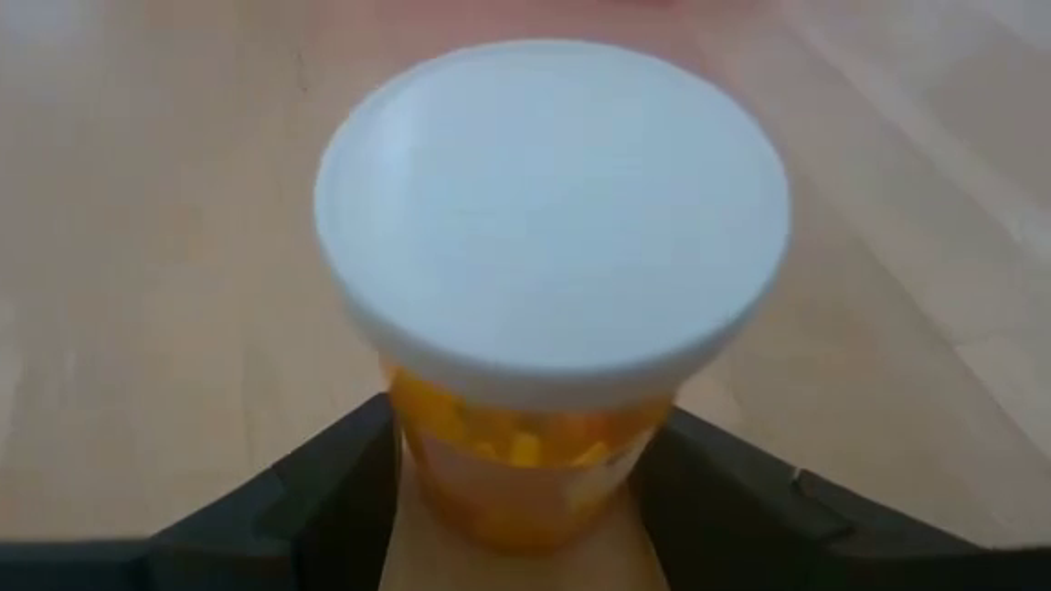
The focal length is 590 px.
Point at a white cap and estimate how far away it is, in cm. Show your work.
Position in the image: (552, 207)
Edges: (317, 225), (788, 225)
Size in pixels = 788 − 317 = 471 px
Real size ≈ 4.4 cm
Depth = focal length × real size / size in pixels = 590 × 4.4 / 471 = 5.5 cm
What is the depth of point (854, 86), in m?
0.175
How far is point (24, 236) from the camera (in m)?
0.148
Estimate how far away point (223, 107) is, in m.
0.177
